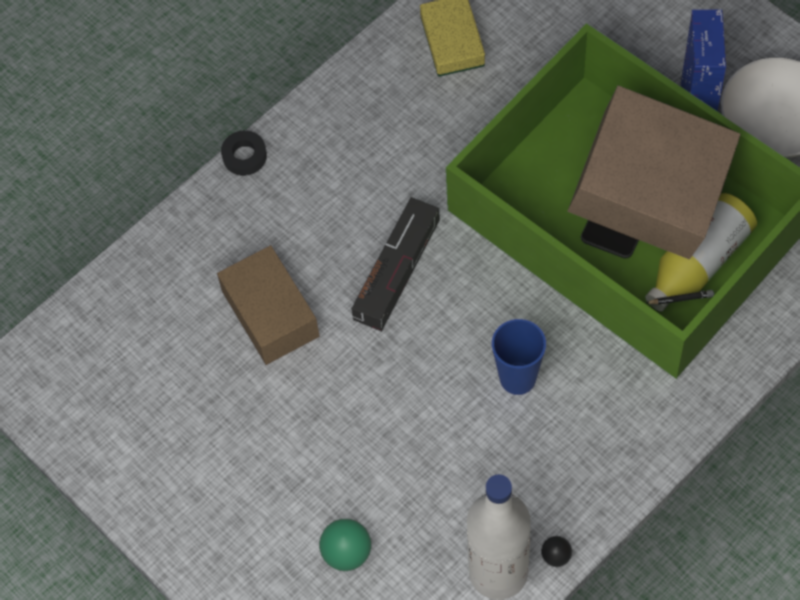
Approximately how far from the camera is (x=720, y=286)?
2.64m

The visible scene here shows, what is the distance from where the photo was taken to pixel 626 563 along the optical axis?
311.4cm

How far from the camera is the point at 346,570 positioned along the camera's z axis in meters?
2.46

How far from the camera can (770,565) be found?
3.10 metres

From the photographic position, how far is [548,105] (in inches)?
108.27

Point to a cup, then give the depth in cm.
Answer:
(518, 354), 258.4 cm

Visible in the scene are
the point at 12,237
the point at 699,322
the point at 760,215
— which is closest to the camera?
the point at 699,322

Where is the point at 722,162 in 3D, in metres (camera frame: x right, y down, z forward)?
(0.423, -0.180, 2.553)

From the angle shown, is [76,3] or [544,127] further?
[76,3]

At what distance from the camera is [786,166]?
8.477 ft

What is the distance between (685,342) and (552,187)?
13.68 inches

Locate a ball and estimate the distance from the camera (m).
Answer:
(556, 551), 2.446 m

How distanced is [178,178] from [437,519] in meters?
1.17

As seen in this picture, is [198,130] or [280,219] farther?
[198,130]

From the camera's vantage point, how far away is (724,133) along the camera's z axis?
2568mm

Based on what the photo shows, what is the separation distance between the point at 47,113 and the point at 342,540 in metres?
1.40

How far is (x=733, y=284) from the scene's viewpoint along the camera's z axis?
98.82 inches

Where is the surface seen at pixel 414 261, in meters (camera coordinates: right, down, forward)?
(0.020, -0.053, 2.657)

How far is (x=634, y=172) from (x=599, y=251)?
0.17 metres
